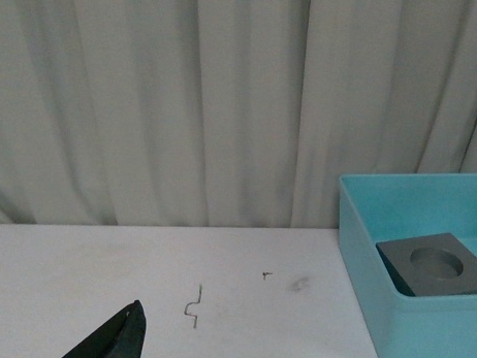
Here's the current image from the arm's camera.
<question>How far do I need to slide sideways to line up with the gray cube at pixel [431, 265]?</question>
<answer>My estimate is 16.0 centimetres to the right.</answer>
<question>how much further does the gripper need to advance to be level with the gray cube at pixel [431, 265]</question>
<answer>Roughly 26.5 centimetres.</answer>
